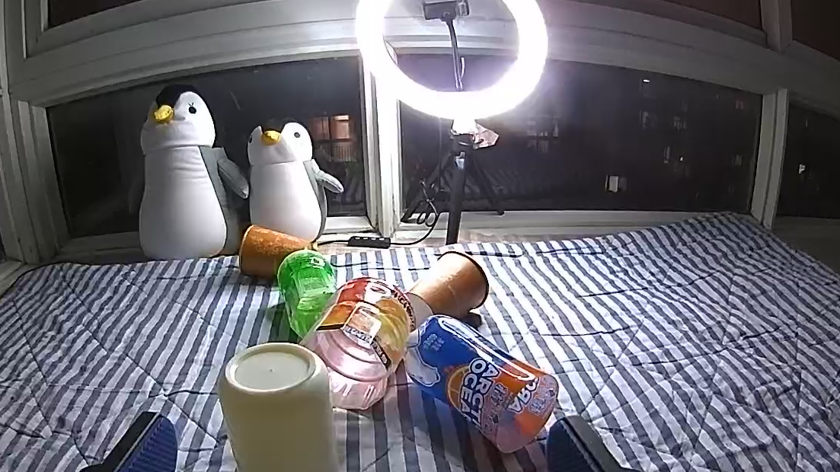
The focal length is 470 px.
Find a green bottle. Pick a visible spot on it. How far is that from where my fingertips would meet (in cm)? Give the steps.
Where the fingertips would meet: at (363, 413), depth ≈ 12.9 cm
Green bottle: at (304, 276), depth ≈ 51.8 cm
Ahead = object depth - fingertip depth = 51.8 - 12.9 = 38.9 cm
Right of the fingertips ≈ -6.2 cm
Down from the fingertips ≈ -4.4 cm
Distance = √(ahead² + right² + down²) = √(38.9² + (-6.2)² + (-4.4)²) = 39.6 cm
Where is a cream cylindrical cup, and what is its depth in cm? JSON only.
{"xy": [274, 393], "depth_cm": 27.0}
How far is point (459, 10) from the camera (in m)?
0.614
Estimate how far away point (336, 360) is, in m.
0.385
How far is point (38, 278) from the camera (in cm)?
70.5
